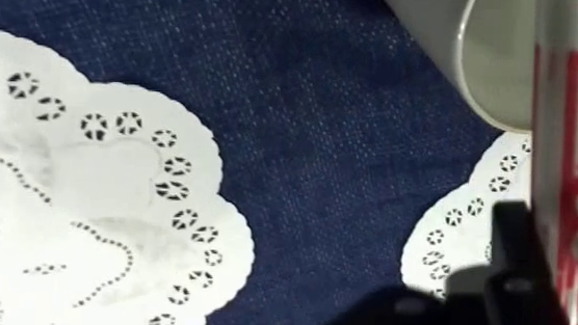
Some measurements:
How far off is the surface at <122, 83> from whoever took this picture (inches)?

The surface at <122, 83> sits about 14.4 in away.

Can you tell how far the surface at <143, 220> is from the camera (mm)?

Maybe 410 mm.

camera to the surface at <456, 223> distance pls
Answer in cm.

It's about 48.4 cm away.

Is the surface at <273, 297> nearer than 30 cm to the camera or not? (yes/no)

no

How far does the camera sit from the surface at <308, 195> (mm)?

I'd say 434 mm.

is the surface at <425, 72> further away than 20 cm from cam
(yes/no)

yes

